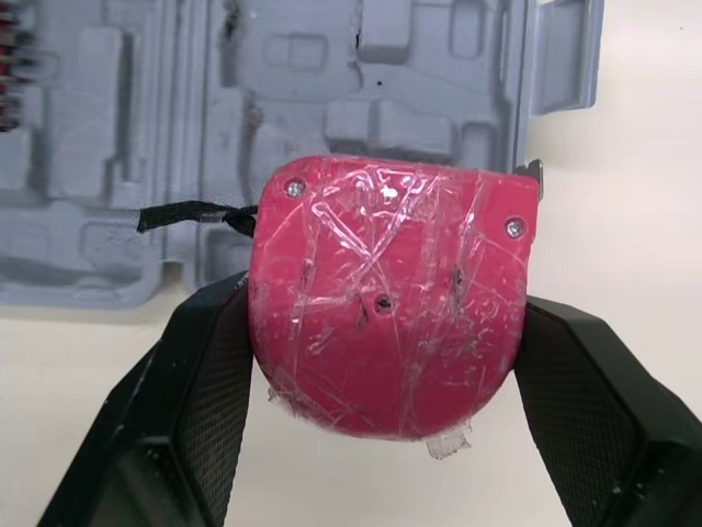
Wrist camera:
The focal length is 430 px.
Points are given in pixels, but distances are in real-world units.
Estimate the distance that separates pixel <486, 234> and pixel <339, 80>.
0.108 m
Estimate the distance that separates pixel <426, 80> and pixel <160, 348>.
0.142 m
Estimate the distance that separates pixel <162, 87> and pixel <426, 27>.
0.101 m
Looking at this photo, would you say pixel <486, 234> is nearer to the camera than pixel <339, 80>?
Yes
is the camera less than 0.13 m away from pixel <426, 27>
No
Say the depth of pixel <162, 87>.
0.151 m
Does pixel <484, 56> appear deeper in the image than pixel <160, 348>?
Yes
